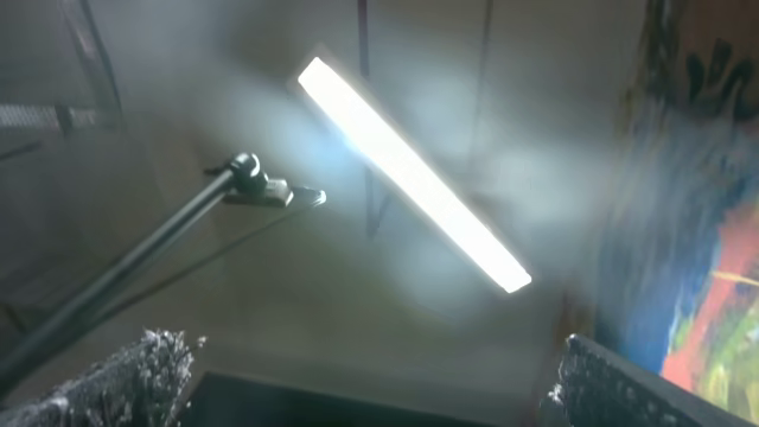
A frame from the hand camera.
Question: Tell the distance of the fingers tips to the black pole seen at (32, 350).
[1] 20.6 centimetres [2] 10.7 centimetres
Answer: 1

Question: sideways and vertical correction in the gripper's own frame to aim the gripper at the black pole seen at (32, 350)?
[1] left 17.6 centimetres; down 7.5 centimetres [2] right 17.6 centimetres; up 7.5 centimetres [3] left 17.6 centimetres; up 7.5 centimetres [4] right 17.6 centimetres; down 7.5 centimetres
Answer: 1

